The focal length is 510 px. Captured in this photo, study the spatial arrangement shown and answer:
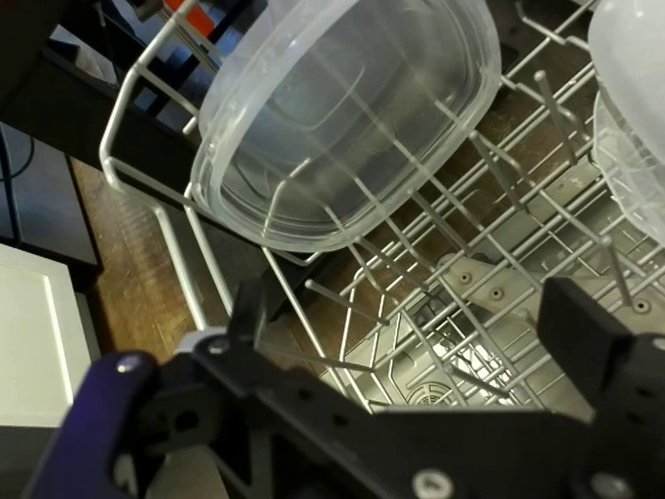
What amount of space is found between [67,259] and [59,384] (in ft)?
1.540

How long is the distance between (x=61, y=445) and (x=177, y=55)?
1572 millimetres

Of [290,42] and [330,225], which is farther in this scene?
[330,225]

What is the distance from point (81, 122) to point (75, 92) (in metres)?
0.035

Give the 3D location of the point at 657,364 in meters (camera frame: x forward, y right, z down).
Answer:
(0.110, 0.068, 0.024)

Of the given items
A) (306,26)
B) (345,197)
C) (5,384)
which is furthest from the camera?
(5,384)

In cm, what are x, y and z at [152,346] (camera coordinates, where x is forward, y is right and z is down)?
(128.0, -46.2, 24.9)

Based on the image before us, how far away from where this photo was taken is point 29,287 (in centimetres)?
125.3

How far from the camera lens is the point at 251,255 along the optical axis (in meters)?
1.173

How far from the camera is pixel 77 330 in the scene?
1.257 m

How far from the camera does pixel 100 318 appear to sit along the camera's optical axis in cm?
143.1

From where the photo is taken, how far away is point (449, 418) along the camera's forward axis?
96 millimetres

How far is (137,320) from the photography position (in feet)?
4.397

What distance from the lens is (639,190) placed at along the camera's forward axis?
240 mm

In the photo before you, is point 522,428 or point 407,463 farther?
point 522,428

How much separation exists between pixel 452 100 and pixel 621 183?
0.125m

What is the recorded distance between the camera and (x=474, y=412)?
9.8 centimetres

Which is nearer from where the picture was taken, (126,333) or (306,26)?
(306,26)

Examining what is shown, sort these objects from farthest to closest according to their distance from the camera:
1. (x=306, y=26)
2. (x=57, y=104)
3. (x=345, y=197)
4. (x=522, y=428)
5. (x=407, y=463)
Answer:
(x=57, y=104) > (x=345, y=197) > (x=306, y=26) > (x=522, y=428) > (x=407, y=463)

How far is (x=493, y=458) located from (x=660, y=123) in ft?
0.627

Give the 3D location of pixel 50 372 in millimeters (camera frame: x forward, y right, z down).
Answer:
(1110, -631, 275)

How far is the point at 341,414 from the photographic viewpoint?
0.087 metres

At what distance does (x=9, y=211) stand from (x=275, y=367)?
158.9 cm
